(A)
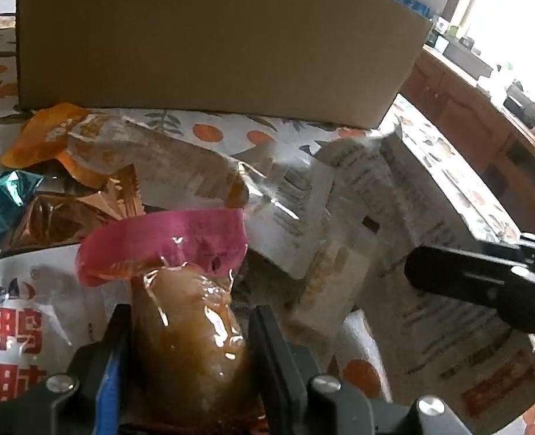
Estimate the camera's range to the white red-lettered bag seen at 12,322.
approx. 8.6 cm
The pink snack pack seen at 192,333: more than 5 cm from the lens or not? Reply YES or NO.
YES
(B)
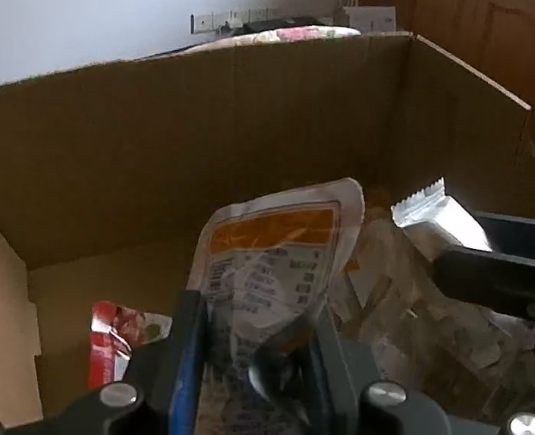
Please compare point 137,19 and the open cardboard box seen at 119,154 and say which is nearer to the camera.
the open cardboard box seen at 119,154
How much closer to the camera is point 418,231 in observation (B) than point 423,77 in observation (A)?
124.0 cm
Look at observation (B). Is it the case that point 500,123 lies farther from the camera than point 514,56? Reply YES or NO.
NO
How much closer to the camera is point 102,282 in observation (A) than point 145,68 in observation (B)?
12.0 cm
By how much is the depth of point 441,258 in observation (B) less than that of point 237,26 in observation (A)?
5.0 cm
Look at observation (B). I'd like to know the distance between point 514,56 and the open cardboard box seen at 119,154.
approx. 146.9 cm
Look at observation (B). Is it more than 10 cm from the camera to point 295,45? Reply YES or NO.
YES
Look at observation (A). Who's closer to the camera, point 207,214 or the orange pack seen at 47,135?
point 207,214
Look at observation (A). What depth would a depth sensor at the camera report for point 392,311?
approx. 14.8 cm
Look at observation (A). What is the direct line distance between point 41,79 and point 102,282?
approx. 14.3 cm
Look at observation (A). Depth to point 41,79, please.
approx. 16.7 cm
